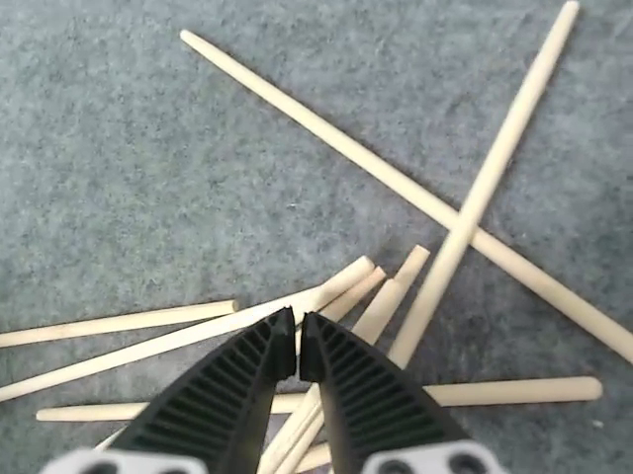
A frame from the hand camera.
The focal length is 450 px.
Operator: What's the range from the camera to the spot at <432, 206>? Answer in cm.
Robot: 15.8
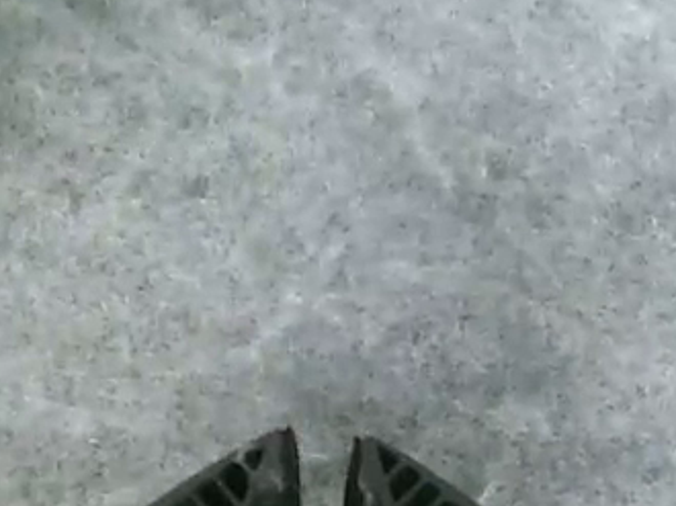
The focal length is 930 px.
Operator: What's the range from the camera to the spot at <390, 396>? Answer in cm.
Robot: 17.1
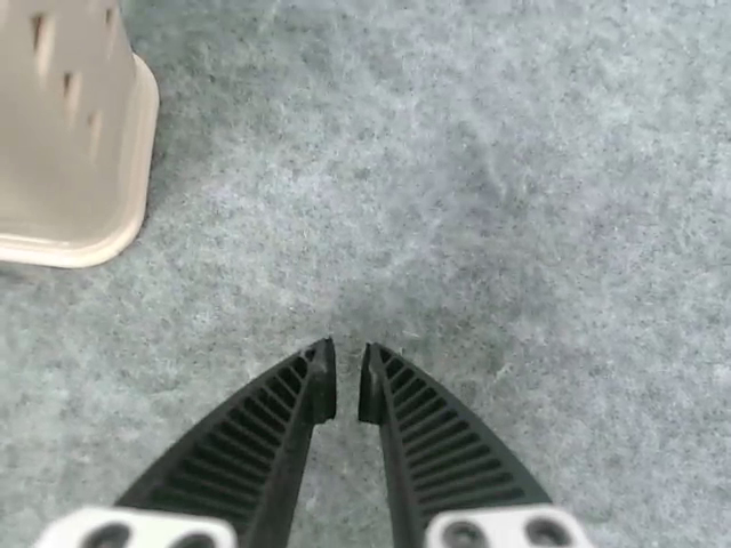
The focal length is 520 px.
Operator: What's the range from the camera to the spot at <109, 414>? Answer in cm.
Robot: 14.4
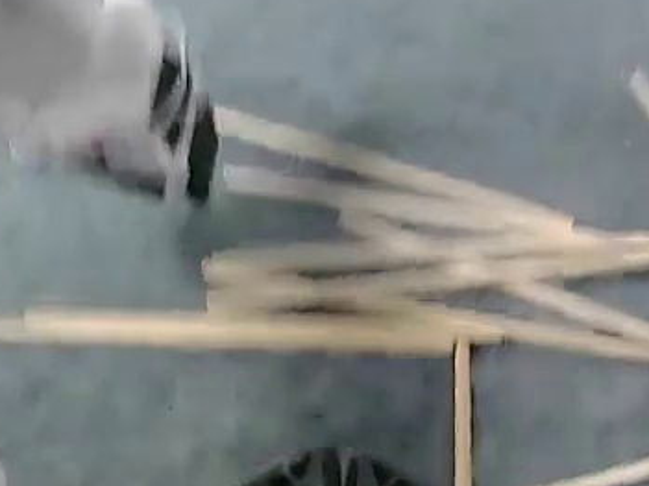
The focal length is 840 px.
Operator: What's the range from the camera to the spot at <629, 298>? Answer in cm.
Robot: 32.3
